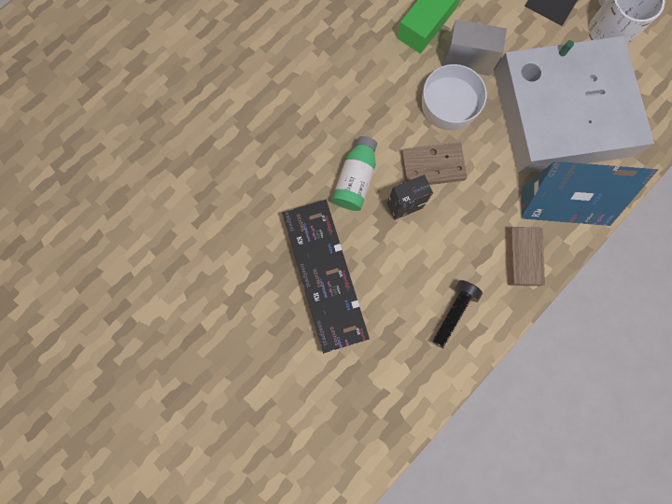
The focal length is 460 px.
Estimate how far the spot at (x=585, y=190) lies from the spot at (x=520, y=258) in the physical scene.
12.5 centimetres
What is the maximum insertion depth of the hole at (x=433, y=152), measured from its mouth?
0.7 centimetres
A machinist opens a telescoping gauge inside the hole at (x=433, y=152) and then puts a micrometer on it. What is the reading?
1.1 centimetres
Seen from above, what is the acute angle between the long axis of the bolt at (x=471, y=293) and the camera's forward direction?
33 degrees
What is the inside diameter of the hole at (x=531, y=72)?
2.9 centimetres
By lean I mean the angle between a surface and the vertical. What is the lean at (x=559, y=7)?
90 degrees
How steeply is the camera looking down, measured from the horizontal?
80 degrees
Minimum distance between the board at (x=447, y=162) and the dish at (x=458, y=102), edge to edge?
2.3 centimetres
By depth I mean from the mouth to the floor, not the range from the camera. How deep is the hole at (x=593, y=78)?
0.8 centimetres
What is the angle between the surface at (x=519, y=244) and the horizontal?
0 degrees
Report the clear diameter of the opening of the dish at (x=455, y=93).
9.1 centimetres
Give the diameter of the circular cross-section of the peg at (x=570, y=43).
1.1 centimetres
